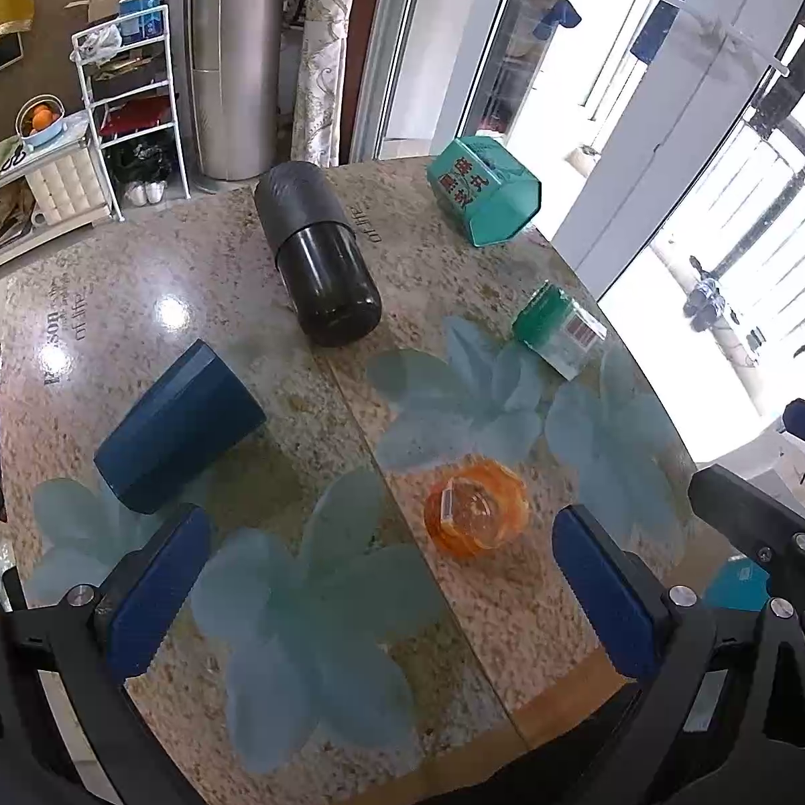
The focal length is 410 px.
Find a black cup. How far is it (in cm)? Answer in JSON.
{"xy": [320, 265], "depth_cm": 30.4}
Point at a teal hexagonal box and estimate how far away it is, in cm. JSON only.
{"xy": [482, 190], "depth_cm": 37.1}
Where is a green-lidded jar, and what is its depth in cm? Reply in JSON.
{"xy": [561, 332], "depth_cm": 33.7}
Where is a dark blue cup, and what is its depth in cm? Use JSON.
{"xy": [180, 422], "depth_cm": 23.5}
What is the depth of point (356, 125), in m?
1.411
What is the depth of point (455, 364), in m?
0.364
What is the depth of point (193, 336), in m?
0.331
